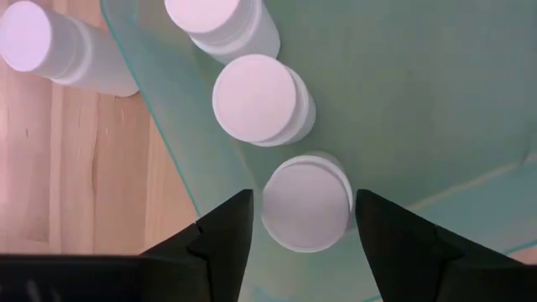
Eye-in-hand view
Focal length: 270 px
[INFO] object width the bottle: 3 cm
